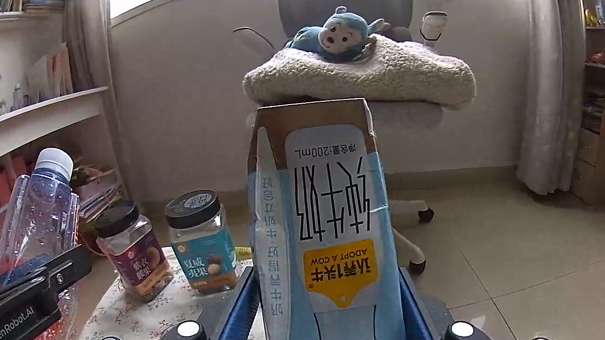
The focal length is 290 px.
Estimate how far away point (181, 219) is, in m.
0.390
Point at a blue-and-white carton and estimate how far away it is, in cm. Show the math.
Pixel: (326, 263)
Edges: (254, 256), (393, 240)
Apparent size = sqrt((393 - 254)^2 + (256 - 240)^2) = 140 px
Actual size: about 5.1 cm
Depth = focal length * actual size / apparent size = 290 * 5.1 / 140 = 10.6 cm
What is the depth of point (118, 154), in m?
1.104
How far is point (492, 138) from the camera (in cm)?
126.8
